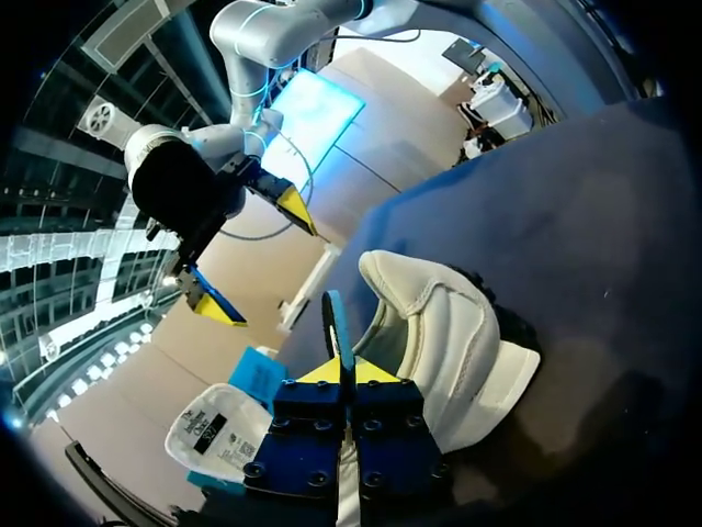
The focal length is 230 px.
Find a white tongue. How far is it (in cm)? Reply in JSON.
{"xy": [400, 280], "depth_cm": 10.5}
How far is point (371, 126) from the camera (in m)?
1.972
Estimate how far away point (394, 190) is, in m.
2.138
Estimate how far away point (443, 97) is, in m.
2.102
